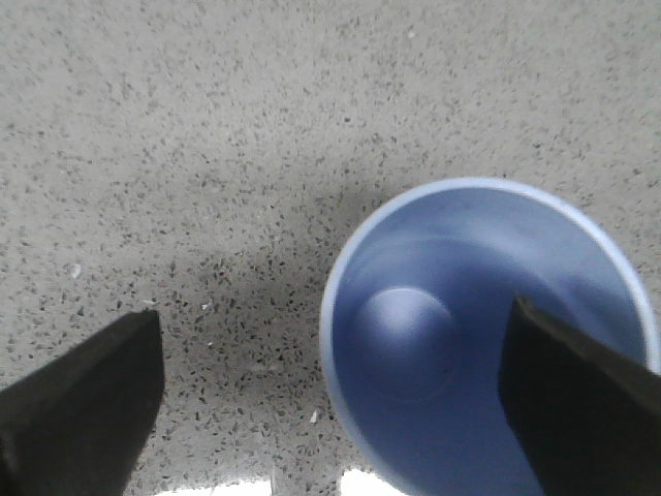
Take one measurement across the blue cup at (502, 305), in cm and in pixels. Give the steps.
Real size ≈ 7.7 cm
Edges: (364, 452), (586, 218)
Size in the image = √((586 - 364)² + (452 - 218)²) = 323 px
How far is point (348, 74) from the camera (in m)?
0.251
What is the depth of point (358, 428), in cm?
11.1
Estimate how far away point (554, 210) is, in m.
0.128
